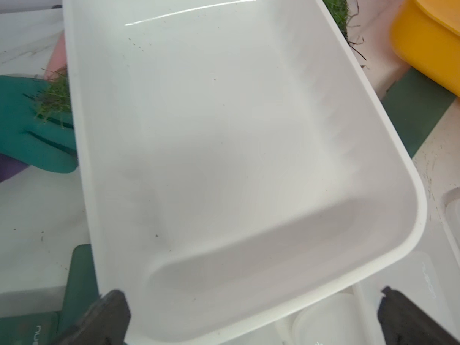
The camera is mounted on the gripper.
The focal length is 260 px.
Are my fingertips within 11 in of the white tub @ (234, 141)? True or false?
Answer: true
